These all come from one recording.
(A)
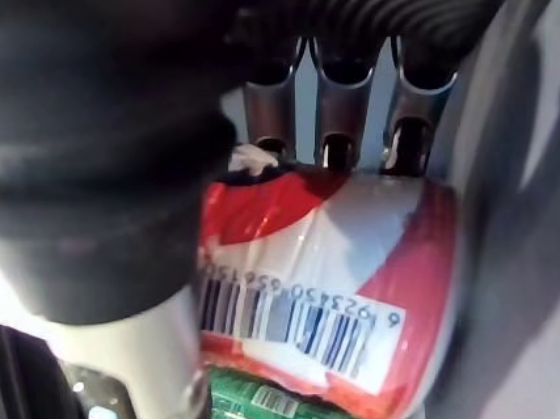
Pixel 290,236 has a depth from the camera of 4 in.
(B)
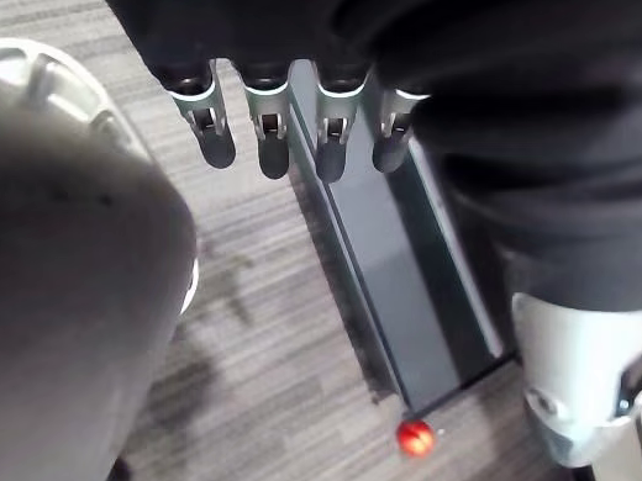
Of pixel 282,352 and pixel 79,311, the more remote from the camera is pixel 282,352.
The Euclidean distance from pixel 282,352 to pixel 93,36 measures 21 in.
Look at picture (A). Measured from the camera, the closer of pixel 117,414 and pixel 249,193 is pixel 117,414.
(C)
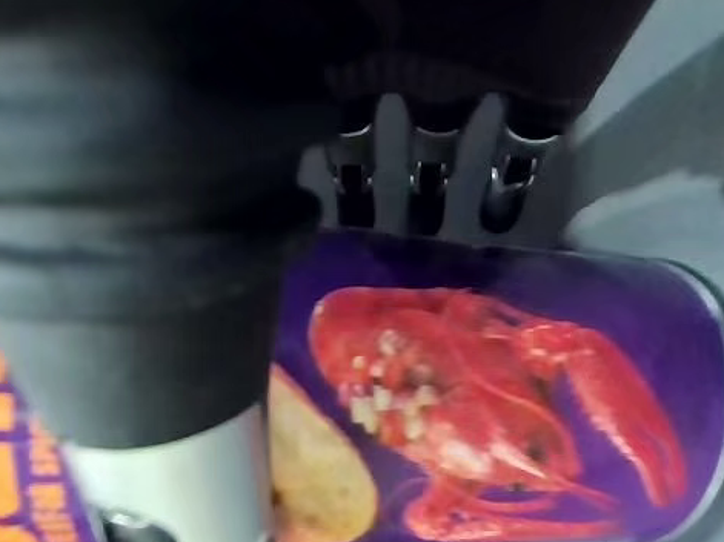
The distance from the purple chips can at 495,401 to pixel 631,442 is 1 in.
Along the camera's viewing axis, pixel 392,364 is 3 in out.
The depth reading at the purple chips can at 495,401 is 3 in.
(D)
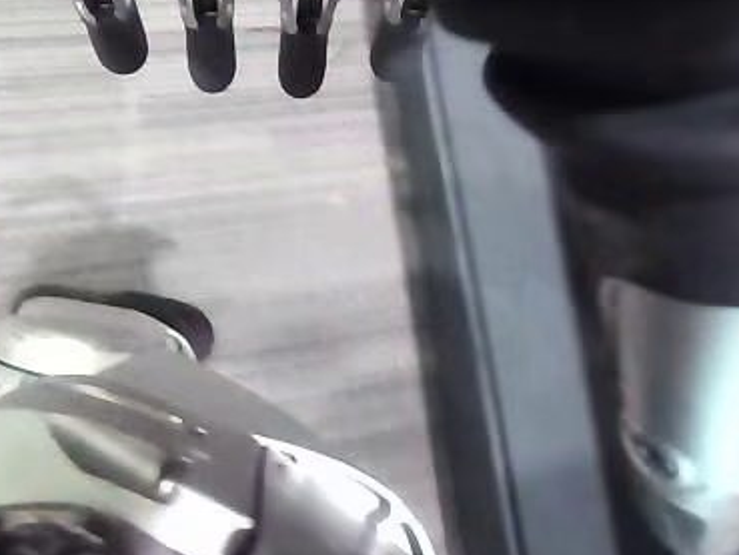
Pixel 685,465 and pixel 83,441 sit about 5 in from each other.
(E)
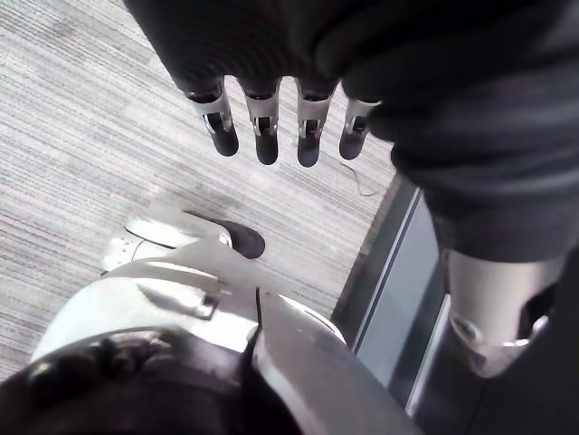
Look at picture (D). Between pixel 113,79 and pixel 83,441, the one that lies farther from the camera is pixel 113,79.
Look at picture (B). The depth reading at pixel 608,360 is 3 in.
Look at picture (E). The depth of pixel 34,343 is 19 in.
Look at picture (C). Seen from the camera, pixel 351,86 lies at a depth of 3 in.
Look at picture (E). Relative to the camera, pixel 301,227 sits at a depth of 23 in.
